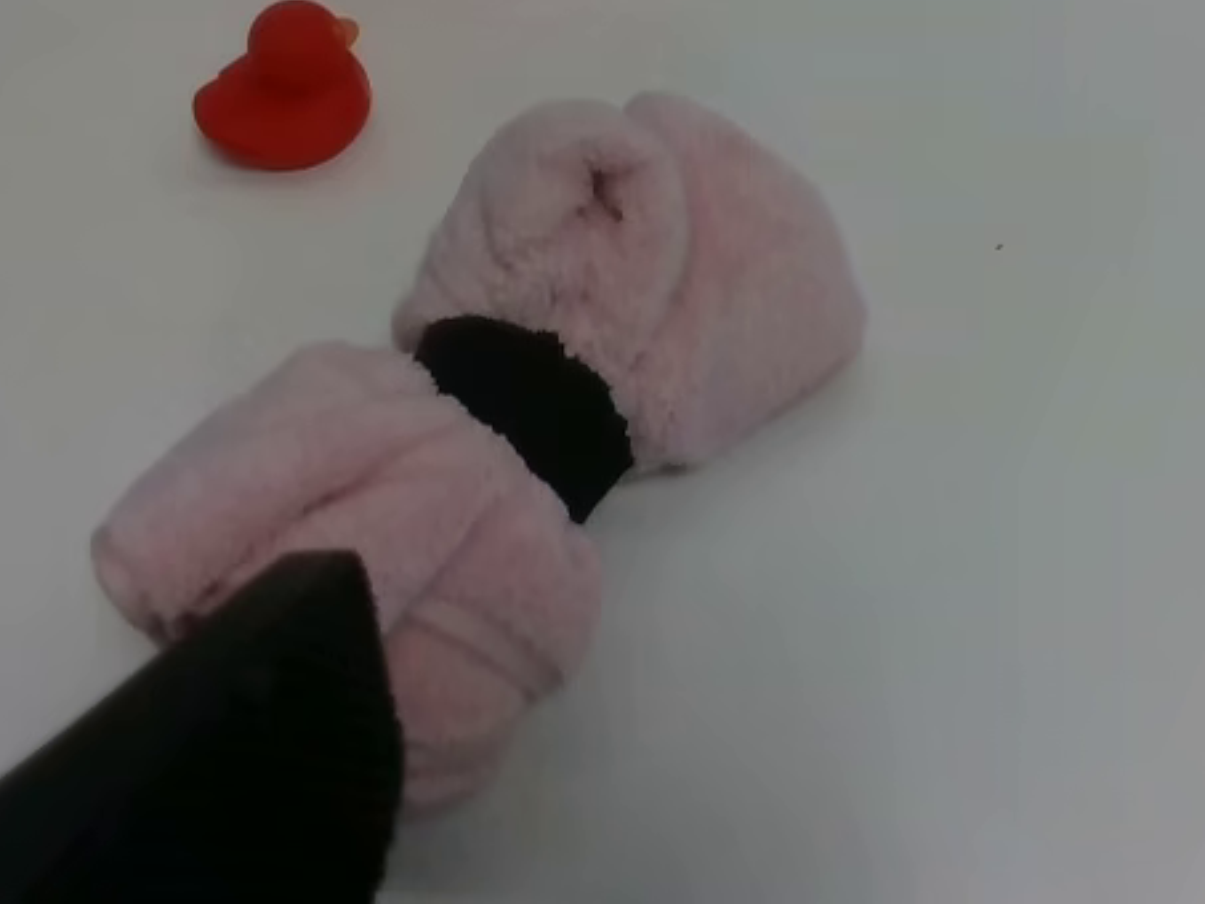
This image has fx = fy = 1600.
width (the red toy duck seen at 283,86) (m): 0.054
distance from camera to the red toy duck seen at 283,86 (m): 0.467
